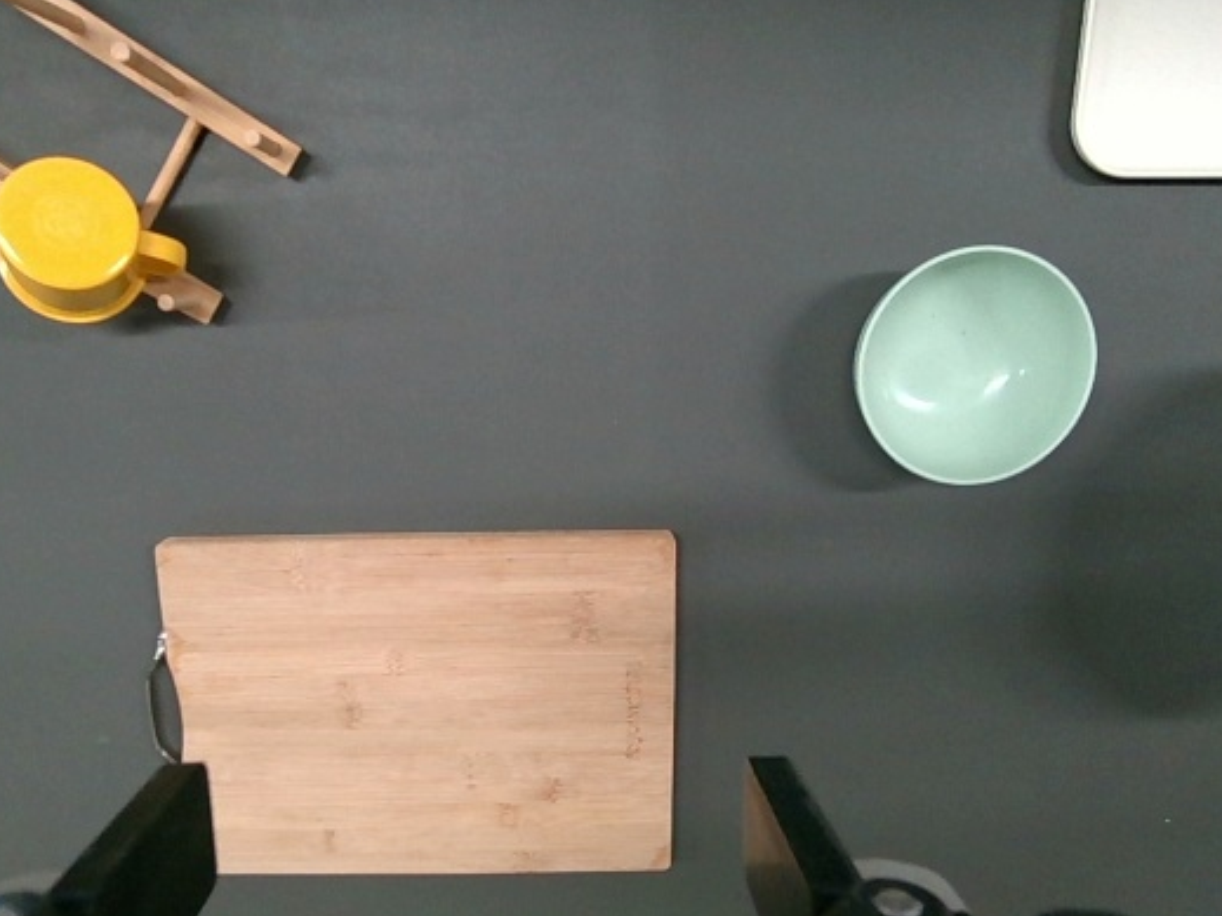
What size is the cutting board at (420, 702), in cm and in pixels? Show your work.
Real span ≈ 32.2 cm
Opposite edges: (180, 702), (672, 702)
Span in pixels = 672 - 180 = 492 px
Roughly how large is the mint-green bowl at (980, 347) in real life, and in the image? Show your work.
Real span ≈ 13.0 cm
Opposite edges: (875, 433), (1078, 297)
Span in pixels = sqrt((1078 - 875)^2 + (433 - 297)^2) = 244 px
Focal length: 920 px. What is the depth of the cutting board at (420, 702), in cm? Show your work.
Depth = focal length * real span / span in pixels = 920 * 32.2 / 492 = 60.2 cm
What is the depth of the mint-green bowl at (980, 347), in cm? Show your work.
Depth = focal length * real span / span in pixels = 920 * 13.0 / 244 = 49.0 cm
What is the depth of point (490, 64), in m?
0.53
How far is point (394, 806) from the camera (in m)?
0.61
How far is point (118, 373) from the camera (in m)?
0.56
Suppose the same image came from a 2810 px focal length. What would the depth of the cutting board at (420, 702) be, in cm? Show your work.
Depth = focal length * real span / span in pixels = 2810 * 32.2 / 492 = 183.9 cm
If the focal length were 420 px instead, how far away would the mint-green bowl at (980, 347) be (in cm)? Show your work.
Depth = focal length * real span / span in pixels = 420 * 13.0 / 244 = 22.4 cm
